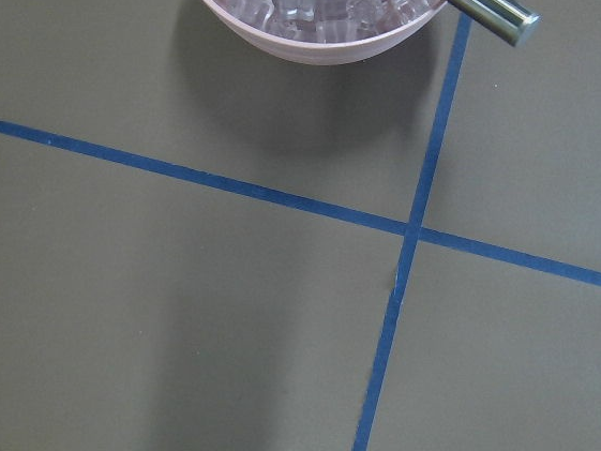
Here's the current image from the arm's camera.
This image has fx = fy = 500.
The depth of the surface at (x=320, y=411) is 0.366 m.
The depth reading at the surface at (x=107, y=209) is 0.383 m.
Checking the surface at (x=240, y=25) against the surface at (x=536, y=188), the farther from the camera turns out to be the surface at (x=536, y=188).
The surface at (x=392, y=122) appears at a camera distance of 0.382 m.
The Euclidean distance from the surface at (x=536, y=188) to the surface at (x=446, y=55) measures 0.123 m.
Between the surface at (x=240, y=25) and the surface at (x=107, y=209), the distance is 0.176 m.
